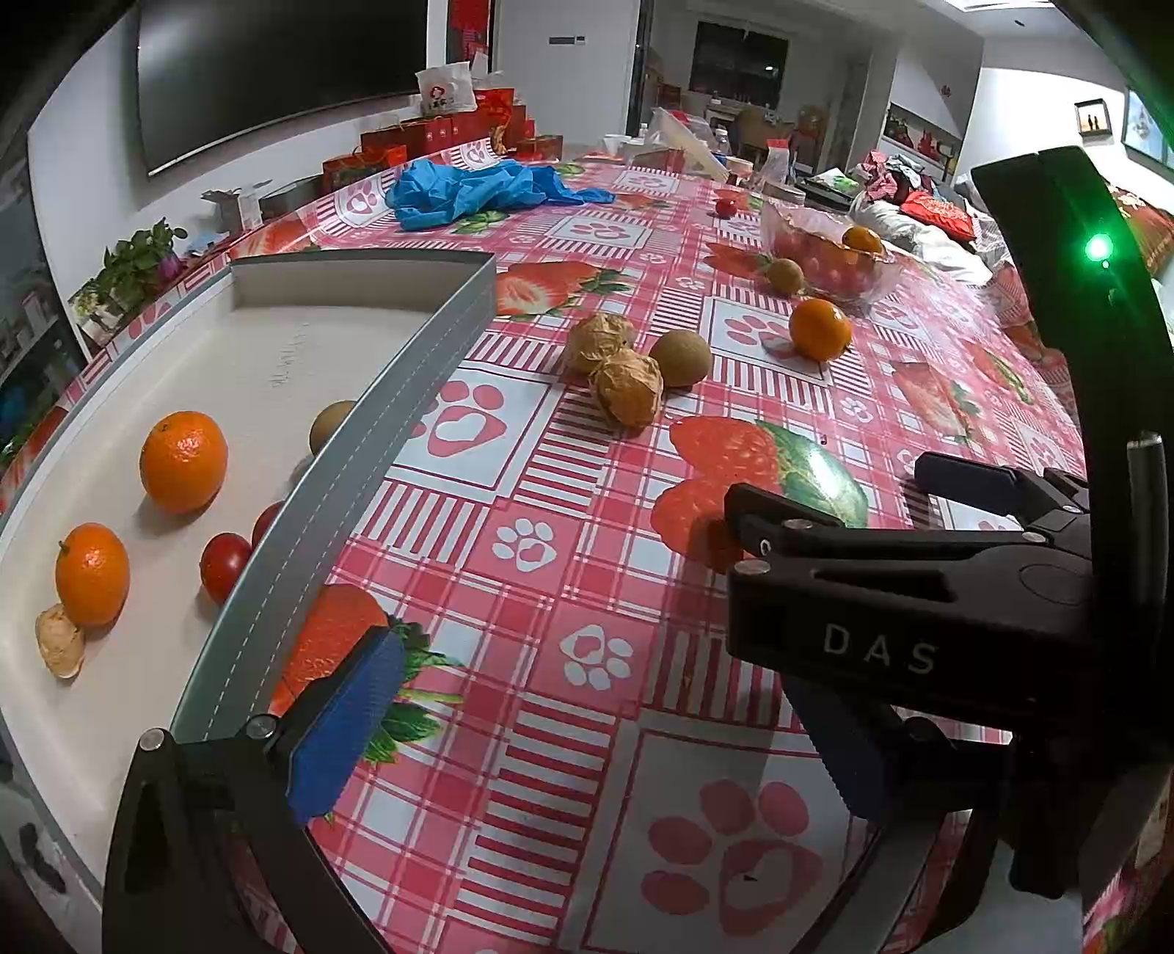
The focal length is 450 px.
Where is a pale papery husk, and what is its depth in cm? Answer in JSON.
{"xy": [625, 385], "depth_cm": 15.5}
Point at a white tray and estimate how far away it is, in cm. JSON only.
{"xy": [283, 336], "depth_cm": 19.6}
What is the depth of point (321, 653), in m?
0.108
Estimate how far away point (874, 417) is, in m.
0.195
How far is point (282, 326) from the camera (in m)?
0.203
